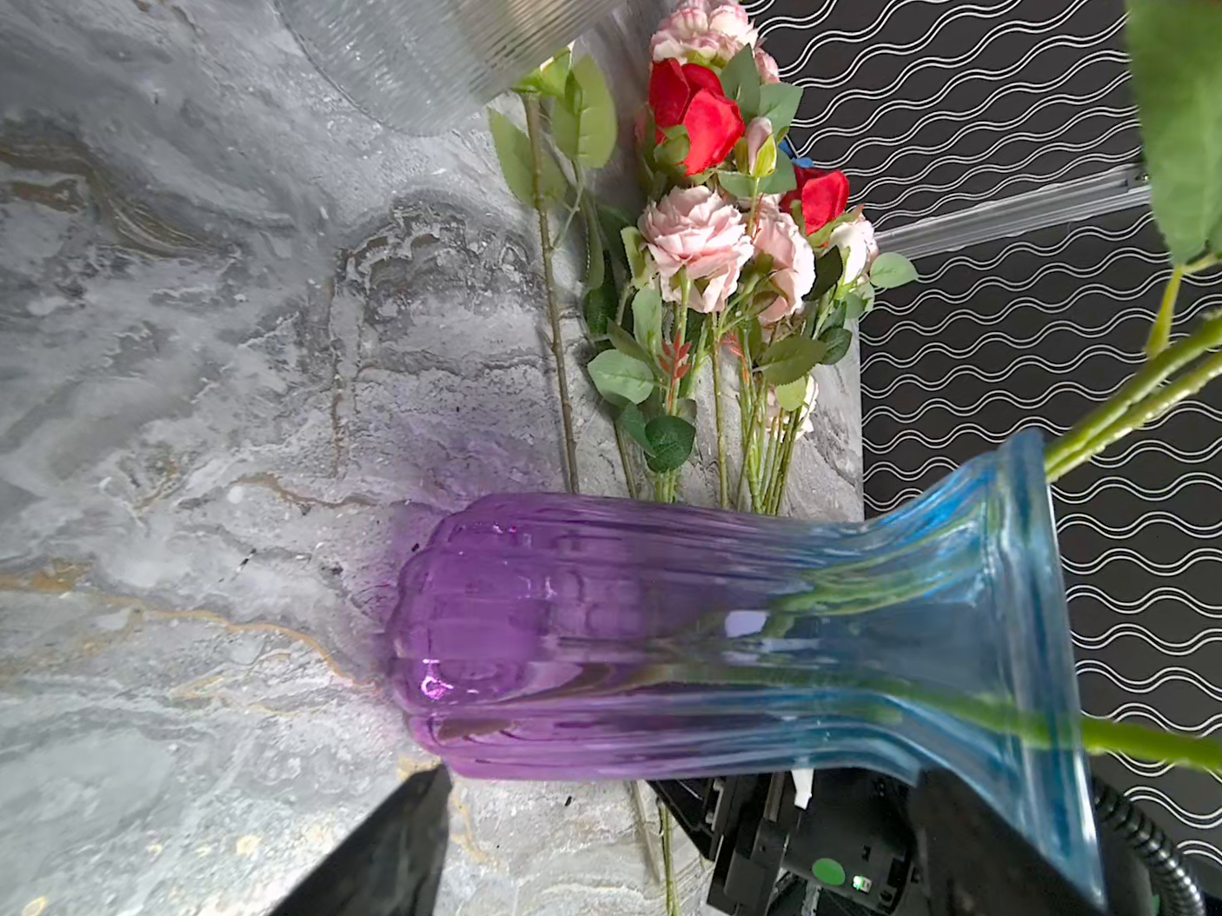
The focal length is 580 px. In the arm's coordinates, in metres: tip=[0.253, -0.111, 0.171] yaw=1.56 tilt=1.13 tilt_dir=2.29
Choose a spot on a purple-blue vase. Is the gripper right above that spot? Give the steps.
Purple-blue vase: at (617, 640)
Going straight down, the gripper lands at: (225, 683)
Offset right in the picture ~ 0.065 m
Offset up in the picture ~ 0.012 m
Picture right, in the arm's axes = (cos(yaw), sin(yaw)) = (cos(1.56), sin(1.56)) = (0.011, 1.000)
Picture up, in the arm's axes = (-sin(yaw), cos(yaw)) = (-1.000, 0.011)
Move = offset right * picture right + offset up * picture up = 0.065 * (0.011, 1.000) + 0.012 * (-1.000, 0.011) = (-0.011, 0.065) m
Target = tip + move = (0.253, -0.111) + (-0.011, 0.065) = (0.242, -0.046) m
Length of the move = sqrt((-0.011)**2 + 0.065**2) = 0.066 m
Lined up (within 0.02 m)? 0.066 >= 0.02, so no
